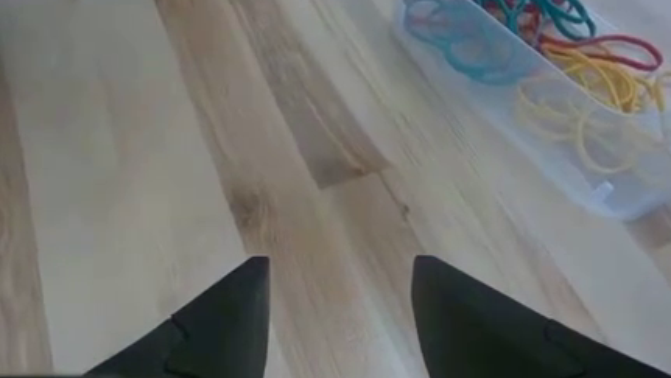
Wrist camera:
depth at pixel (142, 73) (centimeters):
27.4
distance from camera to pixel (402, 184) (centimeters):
25.5
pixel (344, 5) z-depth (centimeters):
32.1
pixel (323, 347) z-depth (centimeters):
20.8
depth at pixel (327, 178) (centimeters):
25.1
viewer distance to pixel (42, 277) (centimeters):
20.9
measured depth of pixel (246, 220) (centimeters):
23.4
